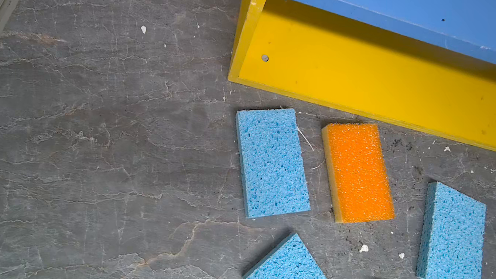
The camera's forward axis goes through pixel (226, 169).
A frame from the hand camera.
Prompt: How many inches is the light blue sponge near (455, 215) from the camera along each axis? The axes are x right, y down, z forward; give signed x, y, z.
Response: [11.6, 2.6, 12.5]

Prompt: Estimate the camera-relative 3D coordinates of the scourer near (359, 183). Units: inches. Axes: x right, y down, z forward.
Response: [6.3, 1.0, 11.8]

